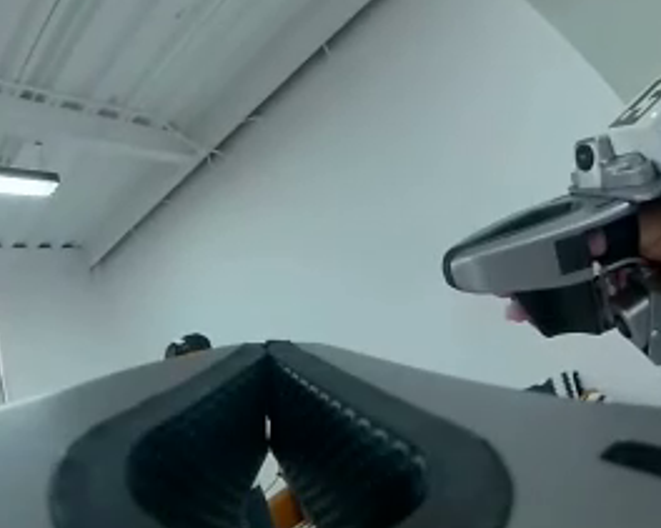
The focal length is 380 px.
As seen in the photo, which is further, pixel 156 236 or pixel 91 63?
pixel 156 236

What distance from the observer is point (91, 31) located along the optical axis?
4.252 feet

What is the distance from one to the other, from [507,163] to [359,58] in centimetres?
97.1

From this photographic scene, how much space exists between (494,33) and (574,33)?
0.39 m

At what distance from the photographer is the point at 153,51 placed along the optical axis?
1611mm

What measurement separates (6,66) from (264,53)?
146.7 cm

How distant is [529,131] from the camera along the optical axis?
1.58m

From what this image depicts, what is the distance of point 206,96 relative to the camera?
218.4 centimetres

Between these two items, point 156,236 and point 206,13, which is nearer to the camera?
point 206,13

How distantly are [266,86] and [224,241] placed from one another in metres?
1.14

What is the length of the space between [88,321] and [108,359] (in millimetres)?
416

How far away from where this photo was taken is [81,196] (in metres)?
2.60

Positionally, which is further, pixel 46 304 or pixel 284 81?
pixel 46 304

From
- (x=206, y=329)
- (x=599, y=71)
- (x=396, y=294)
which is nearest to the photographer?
(x=599, y=71)

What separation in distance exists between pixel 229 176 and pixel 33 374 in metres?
2.49

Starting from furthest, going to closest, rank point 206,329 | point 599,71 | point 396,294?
point 206,329
point 396,294
point 599,71

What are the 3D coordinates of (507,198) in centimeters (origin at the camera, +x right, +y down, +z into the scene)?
(81.4, -26.4, 169.4)

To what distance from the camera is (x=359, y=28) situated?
1865mm

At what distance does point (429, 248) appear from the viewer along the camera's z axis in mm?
1918

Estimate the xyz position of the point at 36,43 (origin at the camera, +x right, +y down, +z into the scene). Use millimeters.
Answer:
(-1359, -954, 1197)

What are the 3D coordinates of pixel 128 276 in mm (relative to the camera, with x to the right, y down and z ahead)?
(-1852, 195, 3271)

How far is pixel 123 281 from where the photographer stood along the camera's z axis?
130.90 inches

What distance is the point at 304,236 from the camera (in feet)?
7.45
